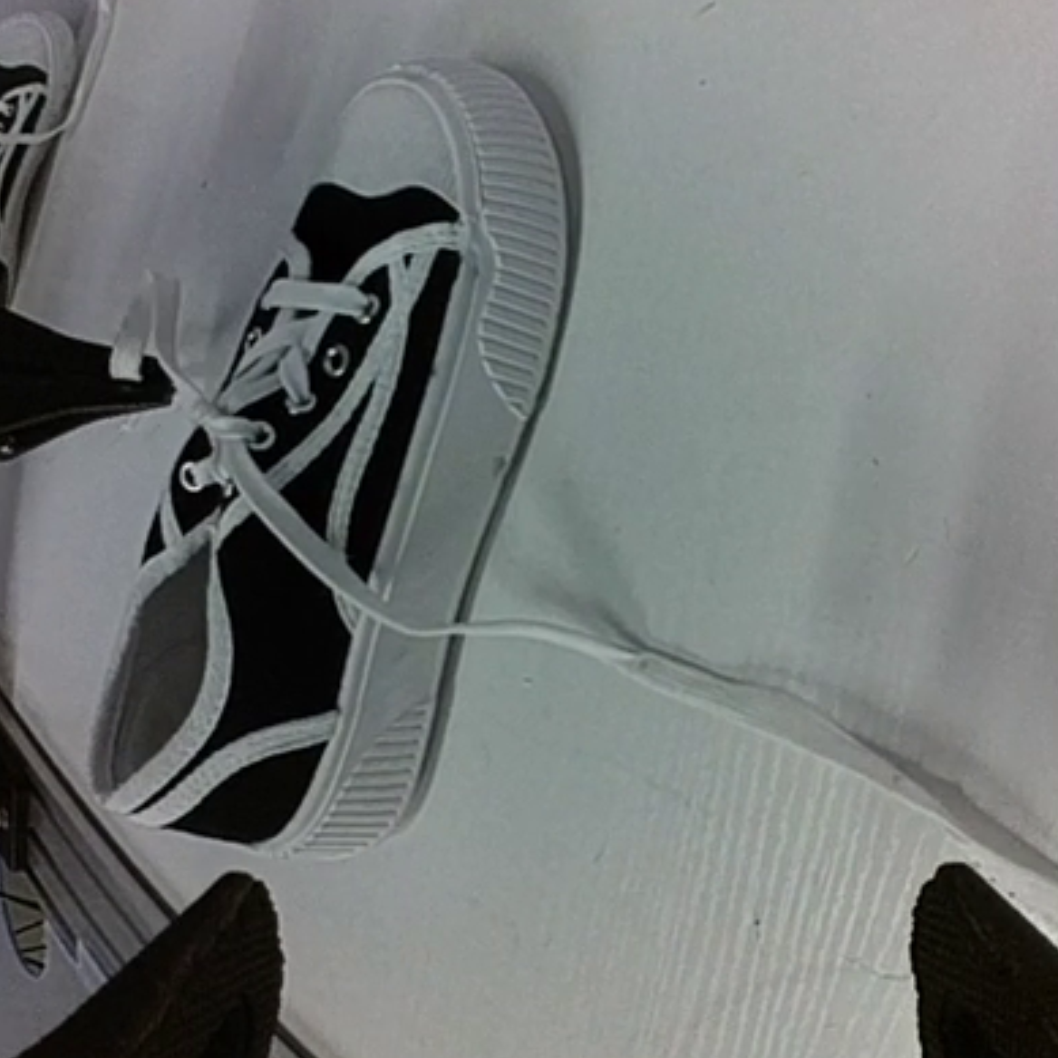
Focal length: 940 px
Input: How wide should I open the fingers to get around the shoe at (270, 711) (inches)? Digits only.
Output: 3.2
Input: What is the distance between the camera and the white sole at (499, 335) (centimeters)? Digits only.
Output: 24.0
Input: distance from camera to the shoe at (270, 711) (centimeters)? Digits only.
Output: 22.4
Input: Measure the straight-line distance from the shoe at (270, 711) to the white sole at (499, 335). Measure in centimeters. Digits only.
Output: 11.4
